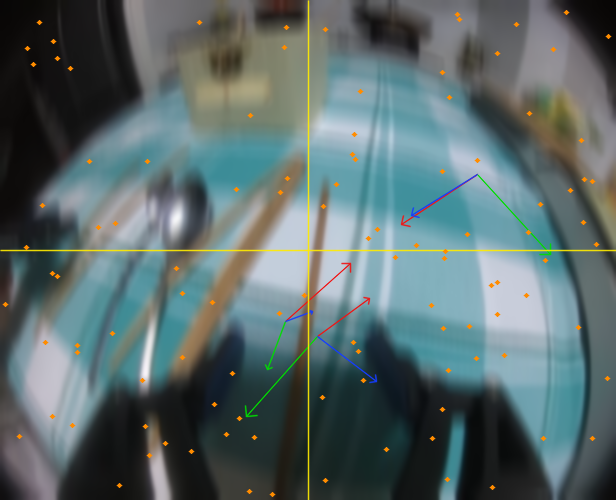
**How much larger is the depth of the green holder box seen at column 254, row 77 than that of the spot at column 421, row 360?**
roughly 0.061 metres

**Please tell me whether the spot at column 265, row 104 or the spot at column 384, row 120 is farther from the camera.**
the spot at column 384, row 120

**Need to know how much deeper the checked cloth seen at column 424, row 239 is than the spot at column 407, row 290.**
roughly 0.020 metres

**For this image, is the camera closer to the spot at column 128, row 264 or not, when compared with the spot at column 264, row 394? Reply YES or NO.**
NO

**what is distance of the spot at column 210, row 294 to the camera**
roughly 0.130 metres

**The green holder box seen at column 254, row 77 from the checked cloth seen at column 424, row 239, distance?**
roughly 0.212 metres

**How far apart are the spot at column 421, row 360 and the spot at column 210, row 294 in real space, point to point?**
roughly 0.125 metres

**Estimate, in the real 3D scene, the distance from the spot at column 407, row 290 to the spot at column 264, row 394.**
roughly 0.100 metres

